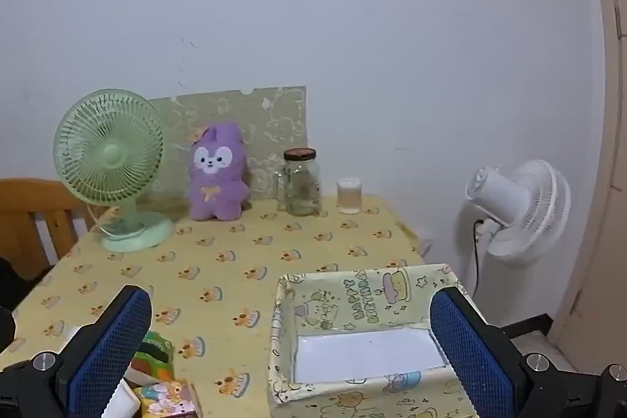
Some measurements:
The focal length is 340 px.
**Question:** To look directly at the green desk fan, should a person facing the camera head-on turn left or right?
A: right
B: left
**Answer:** A

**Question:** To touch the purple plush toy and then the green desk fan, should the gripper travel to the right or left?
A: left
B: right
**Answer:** A

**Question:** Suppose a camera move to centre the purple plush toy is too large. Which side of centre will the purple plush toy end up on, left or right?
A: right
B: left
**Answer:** A

